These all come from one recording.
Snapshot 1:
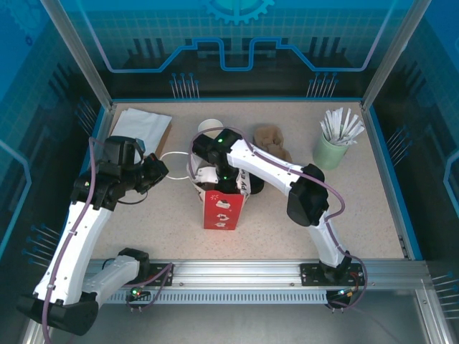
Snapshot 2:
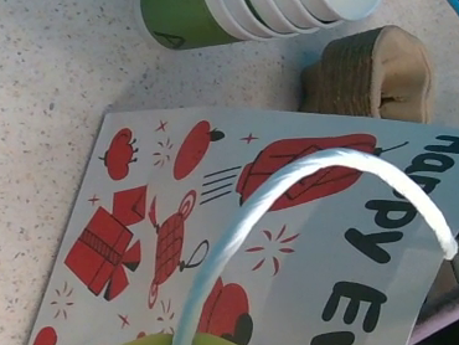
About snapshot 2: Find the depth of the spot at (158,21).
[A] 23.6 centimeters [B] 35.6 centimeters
B
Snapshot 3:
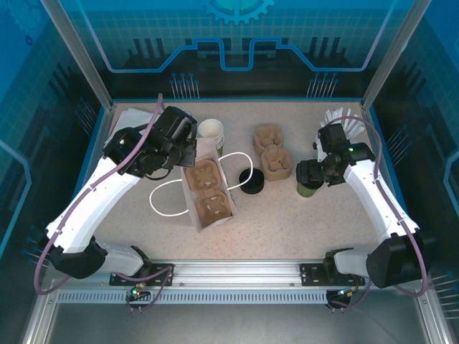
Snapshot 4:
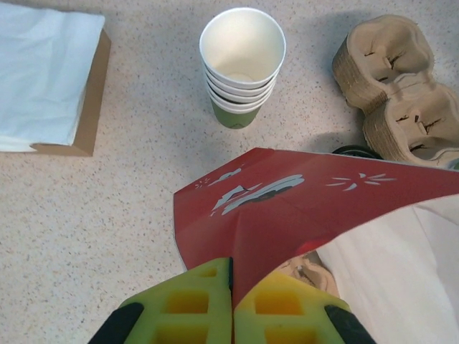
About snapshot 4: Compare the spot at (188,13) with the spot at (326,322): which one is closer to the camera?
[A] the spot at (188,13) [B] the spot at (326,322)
B
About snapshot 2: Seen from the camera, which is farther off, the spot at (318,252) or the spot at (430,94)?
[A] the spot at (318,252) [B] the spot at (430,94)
B
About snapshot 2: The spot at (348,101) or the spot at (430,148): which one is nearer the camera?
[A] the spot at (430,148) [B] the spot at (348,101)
A
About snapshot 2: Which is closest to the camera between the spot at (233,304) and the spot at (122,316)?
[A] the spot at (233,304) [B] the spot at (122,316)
A
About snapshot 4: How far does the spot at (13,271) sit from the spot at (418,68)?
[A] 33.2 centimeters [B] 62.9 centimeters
B
